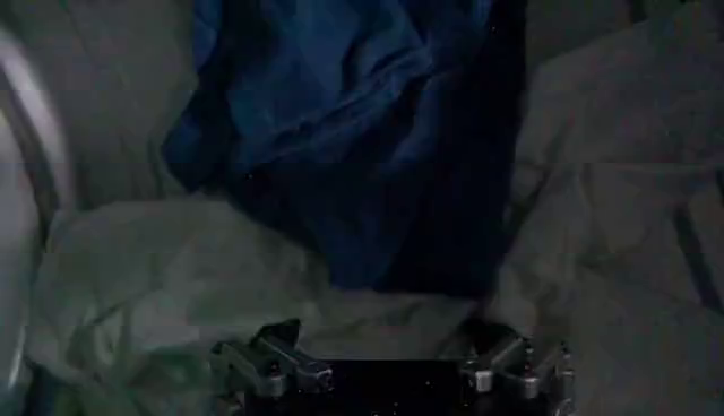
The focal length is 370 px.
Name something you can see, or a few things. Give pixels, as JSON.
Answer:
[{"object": "blue garment", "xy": [339, 124]}]

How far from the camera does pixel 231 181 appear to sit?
0.179m

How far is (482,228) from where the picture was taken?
179 millimetres

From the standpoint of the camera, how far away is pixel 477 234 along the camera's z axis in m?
0.179
